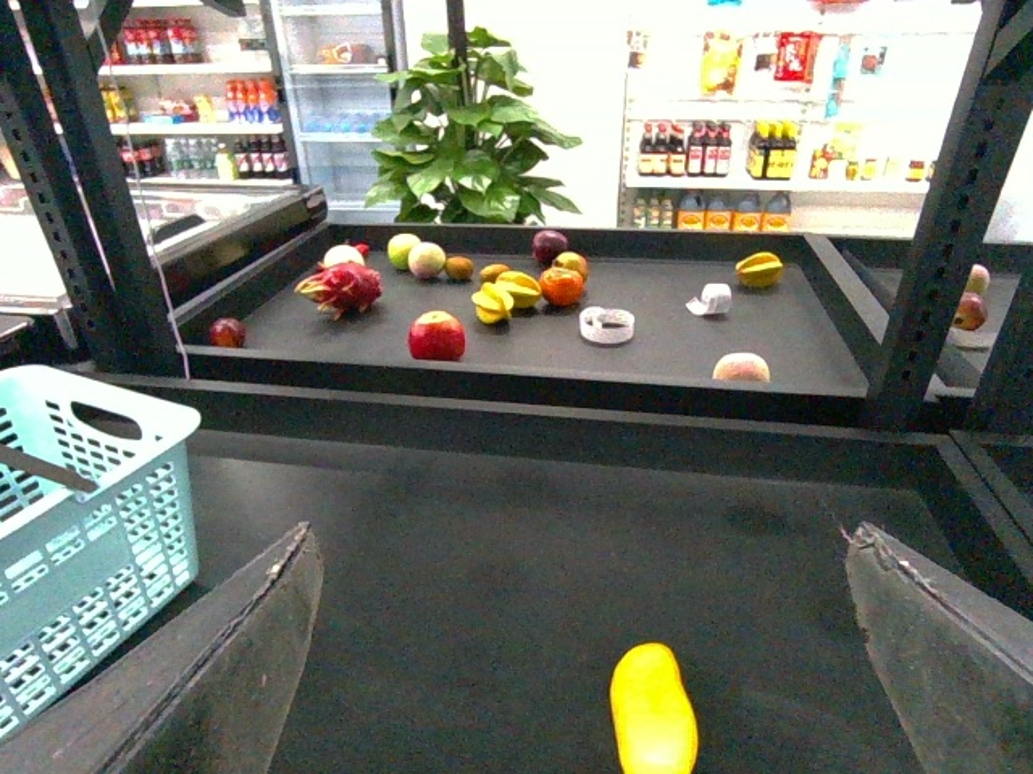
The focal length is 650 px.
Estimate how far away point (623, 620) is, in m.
0.625
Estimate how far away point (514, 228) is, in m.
1.575
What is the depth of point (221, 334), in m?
1.124
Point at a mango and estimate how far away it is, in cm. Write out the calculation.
Location: (652, 710)
Edge pixels: (612, 716), (690, 704)
Apparent size = √((690 − 612)² + (716 − 704)²) = 79 px
Actual size ≈ 6.2 cm
Depth = focal length × actual size / apparent size = 650 × 6.2 / 79 = 51.0 cm
